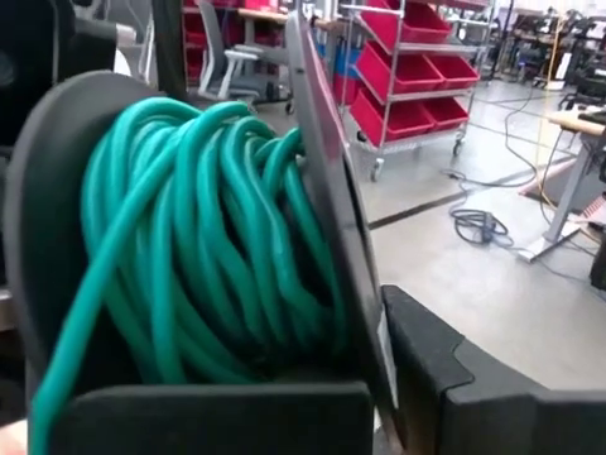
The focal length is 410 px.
Q: How long would a straight line from the surface at (417, 384) to the surface at (559, 211) be in m? Digits only.
A: 2.661
Q: Camera-wise, the surface at (254, 48) or the surface at (559, 211), which is closer?
A: surface at (559, 211)
Q: Say the depth of the surface at (288, 291). Answer in m. Digits only.
A: 0.078
Q: Work out how far the surface at (254, 48) is from the surface at (288, 291). Answer in m. Digits only.
A: 3.650
